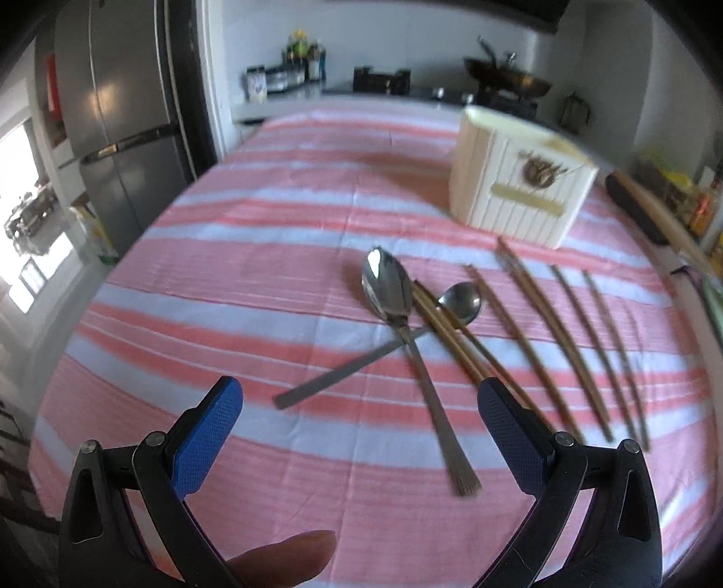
As far as I can tell, the cream utensil holder at (515,188) is 9.8 inches from the camera.
From the smaller spoon at (460,301) to the large spoon at (398,317) it is 2.0 inches.
Of the two, the spot at pixel (362,110) and the large spoon at (398,317), the farther is the spot at pixel (362,110).
The range from the camera to the smaller spoon at (460,301) is 8.4 inches.
From the lens, the spot at pixel (497,187) is about 10.1 inches away.
Between the spot at pixel (372,524) and the spot at pixel (448,112), the greater distance from the camera belongs to the spot at pixel (448,112).
Along the optical axis, the spot at pixel (398,183) lies beyond the spot at pixel (278,505) by 9.2 inches.
A straight line from the spot at pixel (362,110) to the cream utensil holder at (515,188) would be 19.4 inches long.
